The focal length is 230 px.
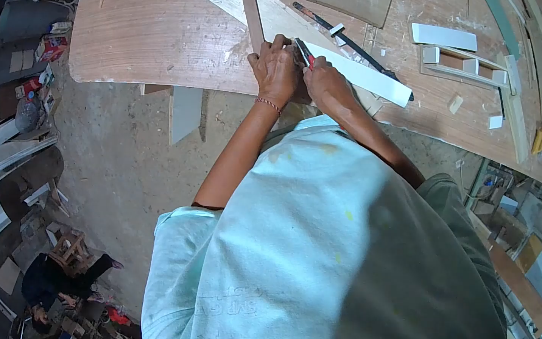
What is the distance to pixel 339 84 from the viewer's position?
0.325 metres

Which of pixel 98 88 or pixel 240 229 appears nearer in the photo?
pixel 240 229

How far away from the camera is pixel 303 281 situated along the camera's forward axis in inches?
7.09

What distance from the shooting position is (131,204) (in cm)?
156.4

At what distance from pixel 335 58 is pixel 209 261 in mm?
398

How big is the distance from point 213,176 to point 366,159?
0.679 ft

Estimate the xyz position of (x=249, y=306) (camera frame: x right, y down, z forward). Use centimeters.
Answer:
(-1.9, 11.0, 16.5)

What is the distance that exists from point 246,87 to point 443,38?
45.9cm

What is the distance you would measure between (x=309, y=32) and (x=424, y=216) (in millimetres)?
371

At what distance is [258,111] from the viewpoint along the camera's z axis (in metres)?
0.339

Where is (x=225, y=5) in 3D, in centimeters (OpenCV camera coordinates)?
(-9.7, -32.2, 37.1)

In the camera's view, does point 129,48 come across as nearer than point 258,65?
No

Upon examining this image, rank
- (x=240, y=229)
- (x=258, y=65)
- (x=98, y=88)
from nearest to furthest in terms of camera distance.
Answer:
(x=240, y=229) → (x=258, y=65) → (x=98, y=88)

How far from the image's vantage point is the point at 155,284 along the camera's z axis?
0.673ft

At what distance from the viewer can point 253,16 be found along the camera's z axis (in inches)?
14.60

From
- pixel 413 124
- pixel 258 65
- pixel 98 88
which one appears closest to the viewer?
pixel 258 65

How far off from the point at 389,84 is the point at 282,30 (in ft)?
0.773

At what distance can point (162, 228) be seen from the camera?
277 mm

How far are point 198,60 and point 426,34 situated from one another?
0.491 m

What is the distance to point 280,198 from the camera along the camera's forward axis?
239mm

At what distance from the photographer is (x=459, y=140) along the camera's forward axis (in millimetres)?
457

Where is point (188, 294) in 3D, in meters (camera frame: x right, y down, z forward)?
(-0.081, 0.119, 0.190)
